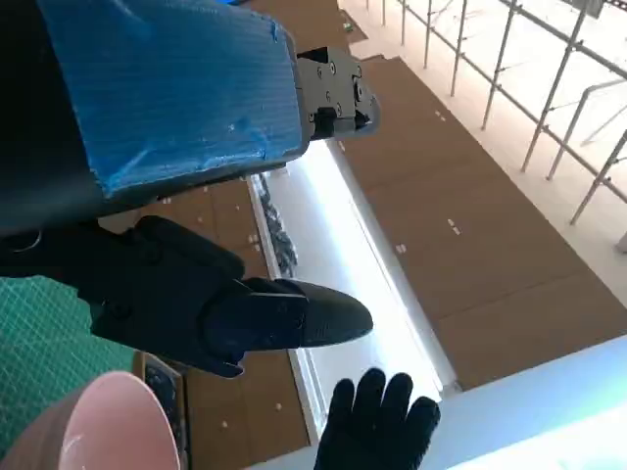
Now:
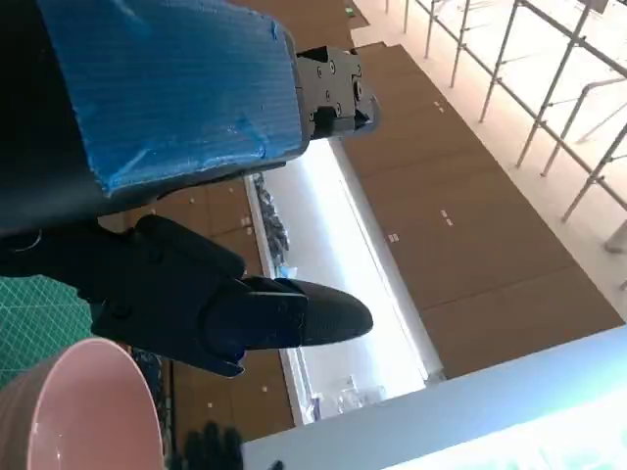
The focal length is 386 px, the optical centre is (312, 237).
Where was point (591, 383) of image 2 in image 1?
[609, 391]
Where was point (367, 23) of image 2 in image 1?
[366, 37]
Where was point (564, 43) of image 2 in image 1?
[562, 48]
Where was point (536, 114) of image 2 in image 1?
[538, 118]
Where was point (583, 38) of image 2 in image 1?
[580, 42]
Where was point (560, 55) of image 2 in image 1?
[559, 60]
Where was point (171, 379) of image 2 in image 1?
[186, 401]
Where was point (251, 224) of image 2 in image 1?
[259, 241]
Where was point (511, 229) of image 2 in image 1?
[519, 235]
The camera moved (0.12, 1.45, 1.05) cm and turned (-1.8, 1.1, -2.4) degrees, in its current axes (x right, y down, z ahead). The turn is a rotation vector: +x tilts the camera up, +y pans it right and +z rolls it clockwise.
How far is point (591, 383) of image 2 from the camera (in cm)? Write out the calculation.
Match in image 1: (609, 391)
Lens distortion: small
With the camera's turn undone = (609, 391) rotated by (1.8, -1.1, 2.4) degrees = (588, 387)
Shift in y = 387 - 383 = 4 px, too small to triangulate
Depth ≈ 91.4 cm
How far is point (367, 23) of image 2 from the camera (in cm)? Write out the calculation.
Match in image 1: (366, 37)
Lens distortion: small
With the camera's turn undone = (366, 37) rotated by (1.8, -1.1, 2.4) degrees = (368, 24)
Shift in x = 368 - 367 = 1 px, too small to triangulate
Depth ≈ 400.3 cm
